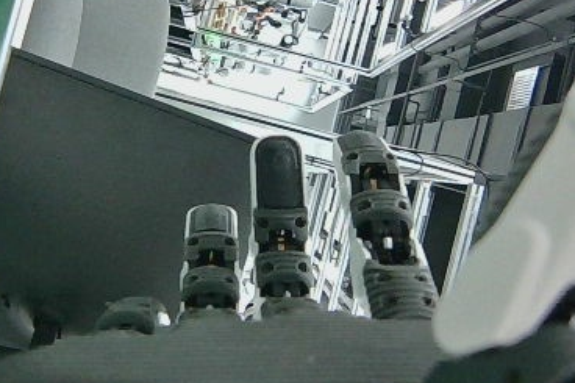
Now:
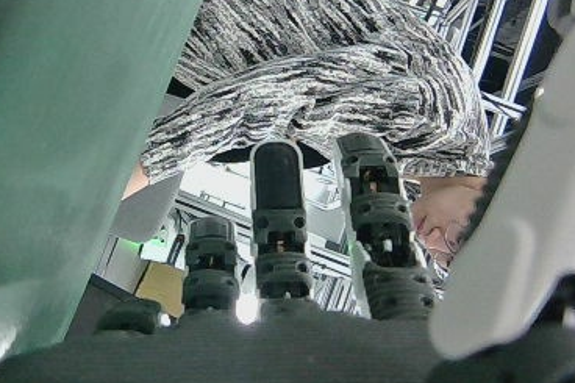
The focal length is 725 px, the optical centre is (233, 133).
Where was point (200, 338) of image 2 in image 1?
on the gripper
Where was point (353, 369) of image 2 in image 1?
on the gripper
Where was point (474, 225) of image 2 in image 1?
on the gripper
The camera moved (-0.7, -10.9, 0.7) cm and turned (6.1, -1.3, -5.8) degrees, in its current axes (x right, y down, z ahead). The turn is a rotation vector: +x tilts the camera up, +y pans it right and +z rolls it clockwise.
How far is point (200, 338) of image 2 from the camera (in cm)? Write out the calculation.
Match in image 1: it moves with the camera, so can't triangulate
Estimated depth ≈ 10.8 cm
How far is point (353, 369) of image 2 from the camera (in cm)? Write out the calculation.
Match in image 1: it moves with the camera, so can't triangulate
Estimated depth ≈ 9.7 cm
